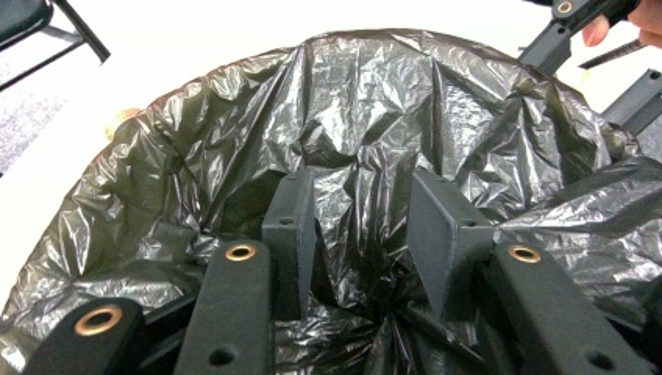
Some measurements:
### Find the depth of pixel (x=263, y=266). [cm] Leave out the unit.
6.6

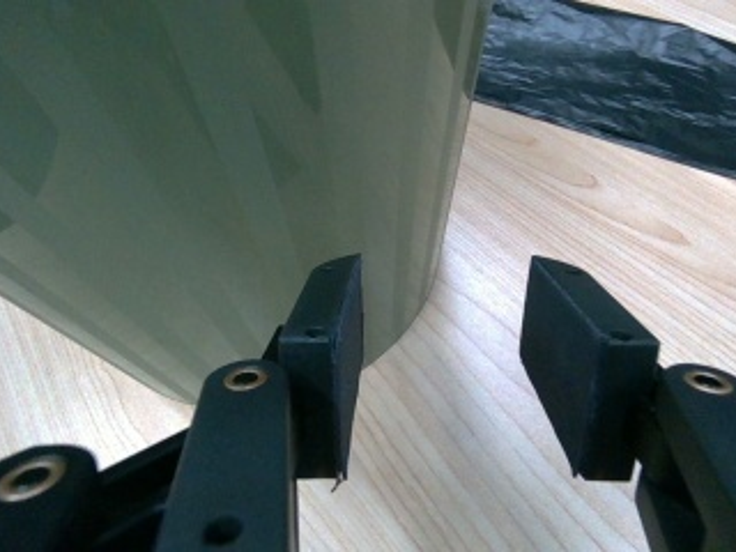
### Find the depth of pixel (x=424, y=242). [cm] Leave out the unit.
17.6

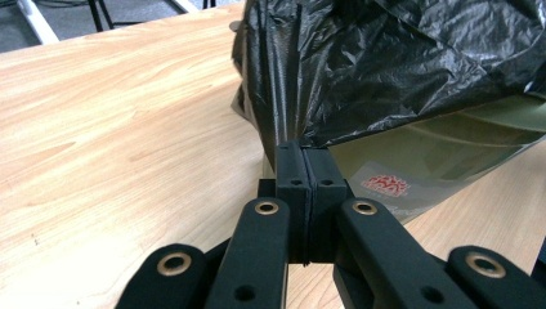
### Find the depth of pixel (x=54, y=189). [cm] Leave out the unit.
25.9

